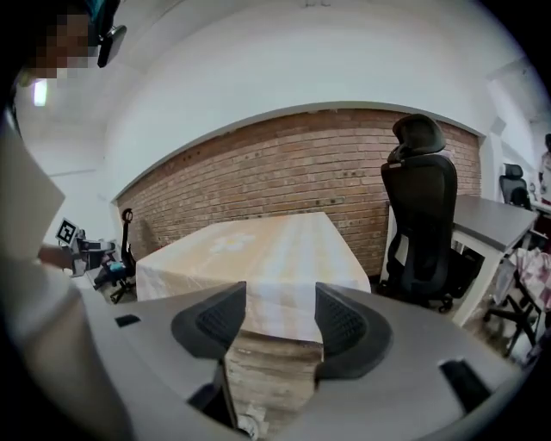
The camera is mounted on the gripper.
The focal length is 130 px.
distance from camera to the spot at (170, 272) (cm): 31.6
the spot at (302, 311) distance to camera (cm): 23.9
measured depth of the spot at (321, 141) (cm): 79.0
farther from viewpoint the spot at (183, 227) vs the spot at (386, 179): spot at (183, 227)
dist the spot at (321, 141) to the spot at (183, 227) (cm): 150.5
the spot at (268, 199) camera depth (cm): 96.5
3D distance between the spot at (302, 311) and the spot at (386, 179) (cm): 80.8
